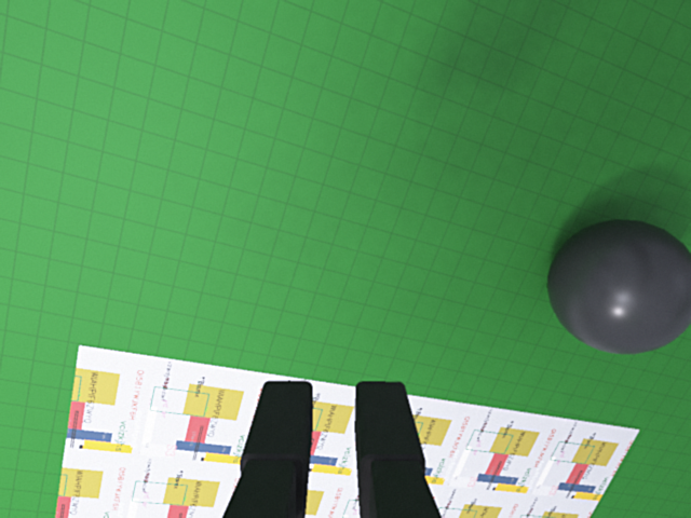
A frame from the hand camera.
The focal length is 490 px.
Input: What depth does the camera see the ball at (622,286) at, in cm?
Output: 18.2
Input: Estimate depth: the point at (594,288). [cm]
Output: 18.8
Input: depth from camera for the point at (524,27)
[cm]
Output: 19.1
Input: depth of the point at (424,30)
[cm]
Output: 18.5
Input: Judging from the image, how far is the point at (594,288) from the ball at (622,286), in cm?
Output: 1.0
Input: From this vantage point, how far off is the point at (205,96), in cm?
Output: 18.0
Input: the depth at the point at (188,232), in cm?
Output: 19.7
